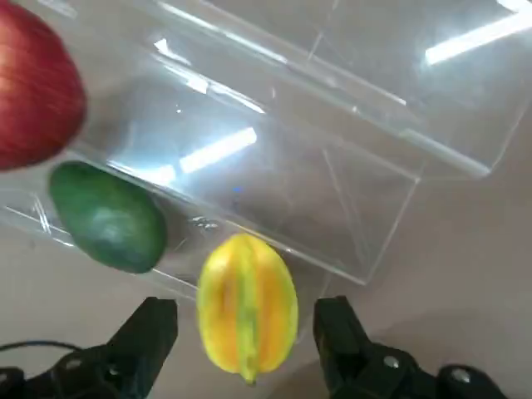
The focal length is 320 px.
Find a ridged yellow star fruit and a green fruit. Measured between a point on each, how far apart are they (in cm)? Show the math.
Ridged yellow star fruit: at (246, 291), depth: about 21.2 cm
Green fruit: at (111, 218), depth: about 20.7 cm
Offset across the image: about 9.9 cm
Depth offset = 21.2 - 20.7 = 0.5 cm
Total distance = sqrt(offset across the image^2 + depth offset^2) = sqrt(9.9^2 + 0.5^2) = 9.9 cm
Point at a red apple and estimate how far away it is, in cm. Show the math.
Pixel: (43, 99)
Edges: (43, 22), (43, 160)
Apparent size = 160 - 22 = 138 px
Actual size: about 6.2 cm
Distance from the camera = focal length * actual size / apparent size = 320 * 6.2 / 138 = 14.4 cm
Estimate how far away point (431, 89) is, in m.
0.292
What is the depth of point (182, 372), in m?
0.307
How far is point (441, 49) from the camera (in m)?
0.288
